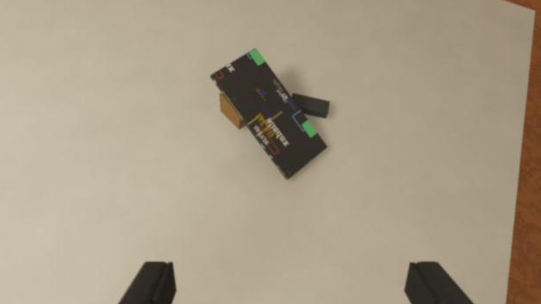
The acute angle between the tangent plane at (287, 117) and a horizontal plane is 21°.
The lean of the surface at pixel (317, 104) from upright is 90°.
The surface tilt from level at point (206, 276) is 0°.
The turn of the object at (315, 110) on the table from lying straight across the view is 12°.
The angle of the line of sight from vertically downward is 30°.
